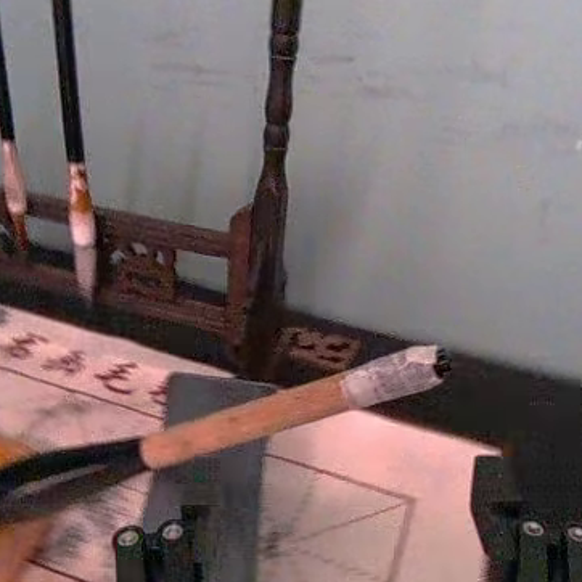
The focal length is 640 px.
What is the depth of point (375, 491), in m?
0.322
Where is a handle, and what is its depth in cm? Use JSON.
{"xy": [404, 373], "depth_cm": 20.6}
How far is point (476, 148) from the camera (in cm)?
38.1
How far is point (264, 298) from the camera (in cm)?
32.2
